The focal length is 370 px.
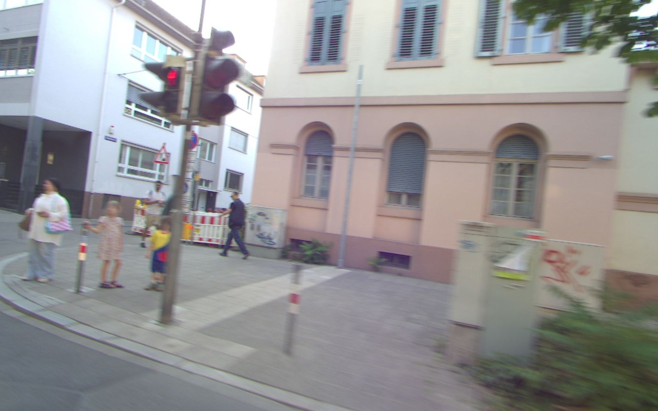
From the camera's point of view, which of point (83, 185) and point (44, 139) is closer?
point (83, 185)

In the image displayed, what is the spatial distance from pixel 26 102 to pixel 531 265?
2009cm

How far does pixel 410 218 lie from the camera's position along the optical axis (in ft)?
32.2

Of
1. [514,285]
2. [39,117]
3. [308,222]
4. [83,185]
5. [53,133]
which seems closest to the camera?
[514,285]

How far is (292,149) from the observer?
36.1ft

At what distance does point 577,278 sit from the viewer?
5850 mm

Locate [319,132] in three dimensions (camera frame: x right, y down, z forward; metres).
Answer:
(-0.29, -2.11, 11.15)

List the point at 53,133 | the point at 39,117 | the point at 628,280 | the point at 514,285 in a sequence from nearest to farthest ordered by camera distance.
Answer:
the point at 514,285
the point at 628,280
the point at 39,117
the point at 53,133

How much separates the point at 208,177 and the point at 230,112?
2251cm

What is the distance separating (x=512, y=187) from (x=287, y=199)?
6.05 metres

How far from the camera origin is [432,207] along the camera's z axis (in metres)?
9.41

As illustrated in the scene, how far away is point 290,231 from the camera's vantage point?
10.8m

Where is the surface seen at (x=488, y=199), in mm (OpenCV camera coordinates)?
(3952, -141, 9195)

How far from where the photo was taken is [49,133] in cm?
1909

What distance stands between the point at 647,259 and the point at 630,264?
33cm

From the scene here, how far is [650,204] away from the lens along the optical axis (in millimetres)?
8060

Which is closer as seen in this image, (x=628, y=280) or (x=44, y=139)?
(x=628, y=280)

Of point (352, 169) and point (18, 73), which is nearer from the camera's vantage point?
point (352, 169)

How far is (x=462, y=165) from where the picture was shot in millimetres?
9241

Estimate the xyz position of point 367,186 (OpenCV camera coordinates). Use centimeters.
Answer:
(104, -50, 1012)

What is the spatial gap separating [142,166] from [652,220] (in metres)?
24.7

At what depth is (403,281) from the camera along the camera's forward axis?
911cm

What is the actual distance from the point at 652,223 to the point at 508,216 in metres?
2.83
